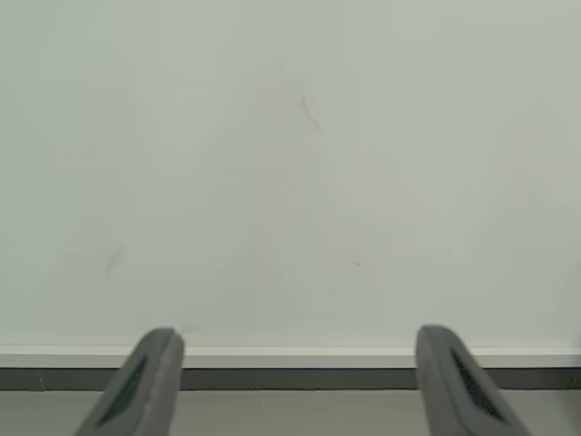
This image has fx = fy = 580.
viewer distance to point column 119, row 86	22 inches
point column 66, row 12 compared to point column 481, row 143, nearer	Point column 66, row 12
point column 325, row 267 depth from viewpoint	27 inches
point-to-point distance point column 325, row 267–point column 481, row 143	9 inches
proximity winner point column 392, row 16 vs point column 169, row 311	Point column 392, row 16
